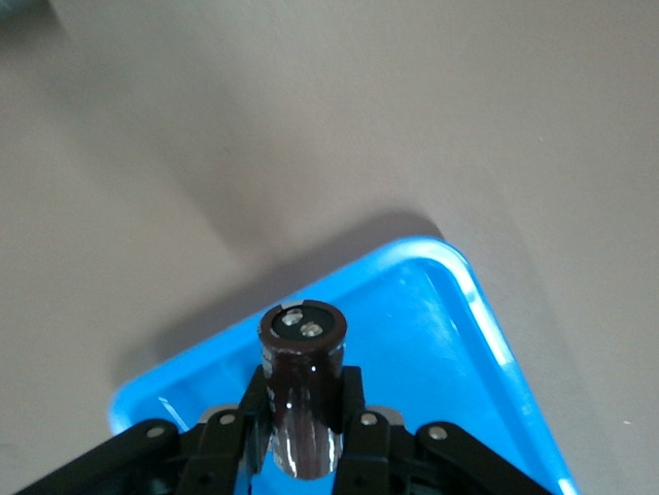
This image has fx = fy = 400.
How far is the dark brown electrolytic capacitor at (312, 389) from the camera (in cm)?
13.9
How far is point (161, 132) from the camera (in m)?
0.24
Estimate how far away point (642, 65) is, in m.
0.24
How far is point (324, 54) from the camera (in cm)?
23.2
